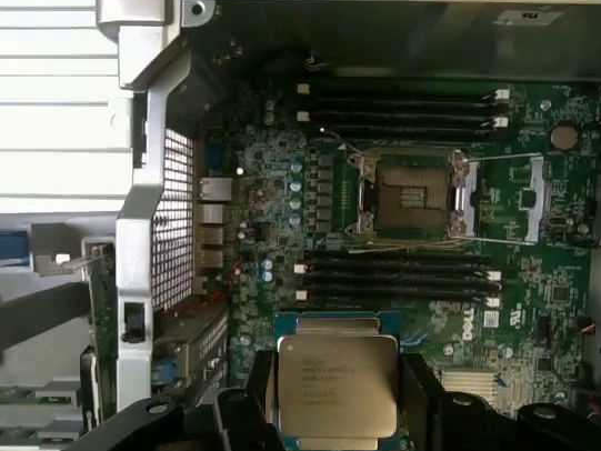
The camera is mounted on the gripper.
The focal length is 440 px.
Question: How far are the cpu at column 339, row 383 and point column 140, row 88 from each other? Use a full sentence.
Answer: Between the cpu at column 339, row 383 and point column 140, row 88, the distance is 6.6 in.

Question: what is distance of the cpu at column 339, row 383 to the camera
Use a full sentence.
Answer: The scene depth at the cpu at column 339, row 383 is 5.3 in.

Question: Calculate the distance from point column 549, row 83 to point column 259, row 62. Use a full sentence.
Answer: A straight line from point column 549, row 83 to point column 259, row 62 would be 8.9 in long.

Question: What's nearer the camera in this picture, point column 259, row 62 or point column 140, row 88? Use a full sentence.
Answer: Looking at point column 259, row 62 and point column 140, row 88, the camera sits closer to point column 140, row 88.

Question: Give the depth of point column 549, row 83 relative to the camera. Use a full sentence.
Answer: Along the camera's viewing axis, point column 549, row 83 is 13.5 in out.

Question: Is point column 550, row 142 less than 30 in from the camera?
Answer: yes

